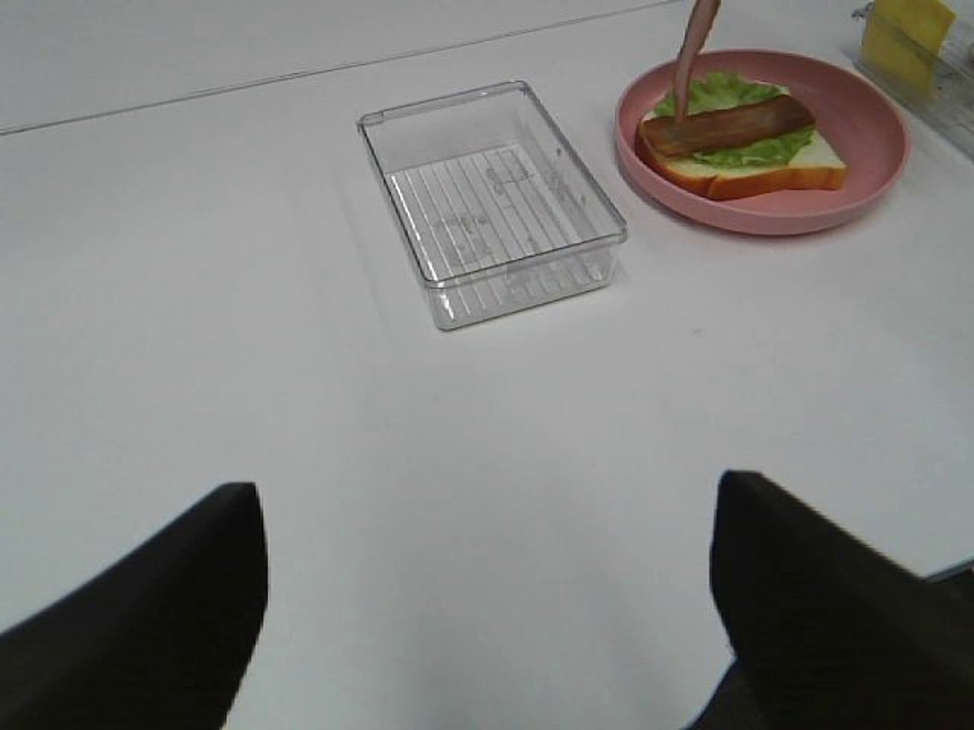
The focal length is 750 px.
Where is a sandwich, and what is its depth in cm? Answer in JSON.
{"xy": [749, 140], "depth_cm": 54.9}
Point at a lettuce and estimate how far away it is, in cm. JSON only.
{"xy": [722, 90], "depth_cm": 59.6}
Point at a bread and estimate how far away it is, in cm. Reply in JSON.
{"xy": [816, 168], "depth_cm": 53.6}
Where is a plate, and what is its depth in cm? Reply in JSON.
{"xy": [860, 122], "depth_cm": 58.1}
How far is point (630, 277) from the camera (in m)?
0.503
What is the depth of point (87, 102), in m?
0.665
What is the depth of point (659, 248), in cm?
52.1
